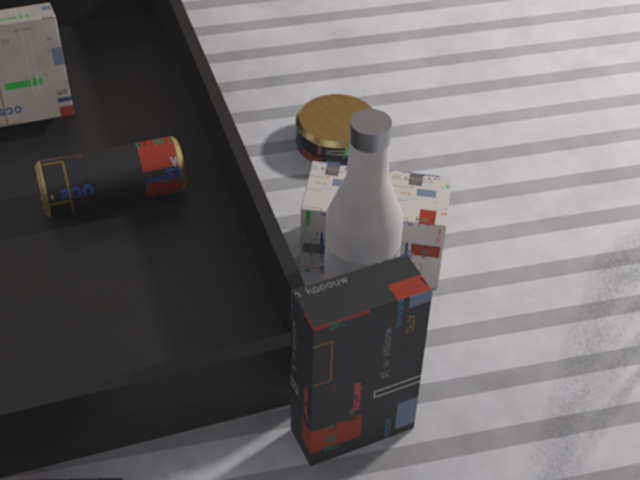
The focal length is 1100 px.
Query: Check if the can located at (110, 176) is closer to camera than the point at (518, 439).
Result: No.
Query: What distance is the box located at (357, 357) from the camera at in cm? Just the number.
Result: 77.8
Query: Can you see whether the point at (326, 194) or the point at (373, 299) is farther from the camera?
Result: point at (326, 194)
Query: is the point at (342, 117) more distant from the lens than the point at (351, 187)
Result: Yes.
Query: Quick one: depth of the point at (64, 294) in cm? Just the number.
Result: 96.9
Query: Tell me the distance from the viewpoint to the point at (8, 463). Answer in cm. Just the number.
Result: 82.8
